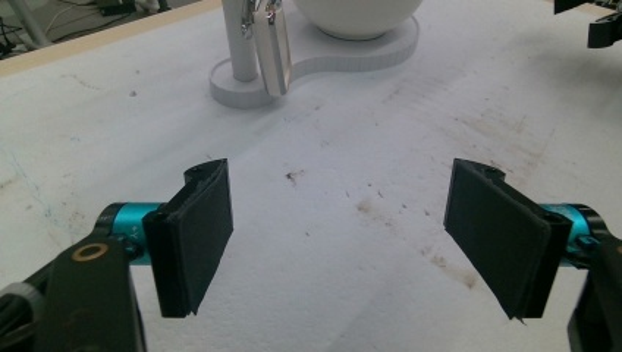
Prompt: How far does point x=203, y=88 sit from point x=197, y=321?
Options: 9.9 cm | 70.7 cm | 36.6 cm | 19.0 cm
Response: 19.0 cm

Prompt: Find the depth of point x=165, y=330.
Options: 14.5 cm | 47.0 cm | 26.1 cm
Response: 14.5 cm

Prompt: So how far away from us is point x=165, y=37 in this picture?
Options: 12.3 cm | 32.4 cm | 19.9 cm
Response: 32.4 cm

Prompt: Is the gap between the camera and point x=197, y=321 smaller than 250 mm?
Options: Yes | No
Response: Yes

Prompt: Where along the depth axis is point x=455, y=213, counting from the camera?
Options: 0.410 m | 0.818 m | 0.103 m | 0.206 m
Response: 0.103 m

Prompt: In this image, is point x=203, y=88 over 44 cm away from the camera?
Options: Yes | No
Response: No

